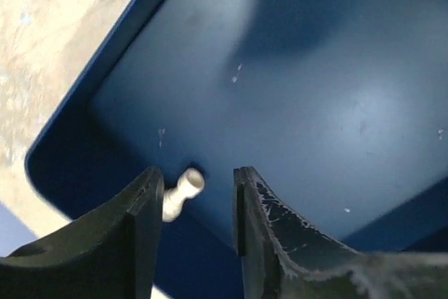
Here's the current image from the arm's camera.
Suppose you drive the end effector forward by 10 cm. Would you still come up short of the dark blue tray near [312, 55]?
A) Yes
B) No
B
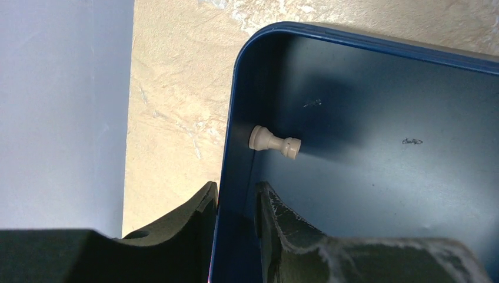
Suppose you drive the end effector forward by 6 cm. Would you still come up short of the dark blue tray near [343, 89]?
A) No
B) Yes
A
